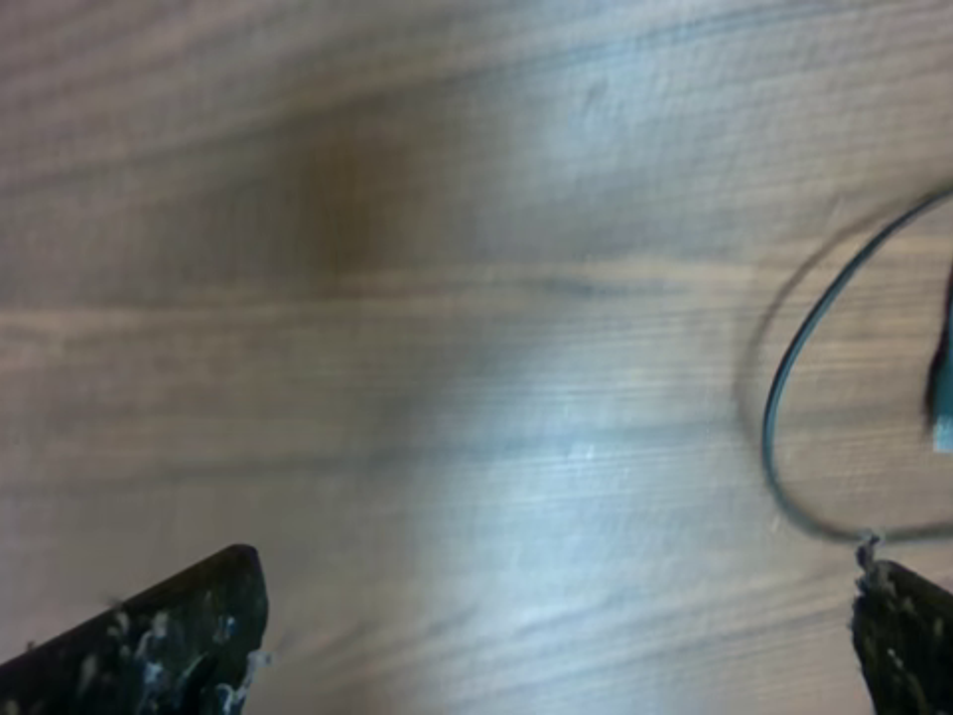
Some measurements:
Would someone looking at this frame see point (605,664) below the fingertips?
yes
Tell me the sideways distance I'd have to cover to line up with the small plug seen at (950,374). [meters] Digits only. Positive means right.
0.161
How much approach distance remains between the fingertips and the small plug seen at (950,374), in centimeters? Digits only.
17.1
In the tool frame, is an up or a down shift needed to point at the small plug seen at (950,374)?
down
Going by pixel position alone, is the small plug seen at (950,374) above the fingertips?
yes
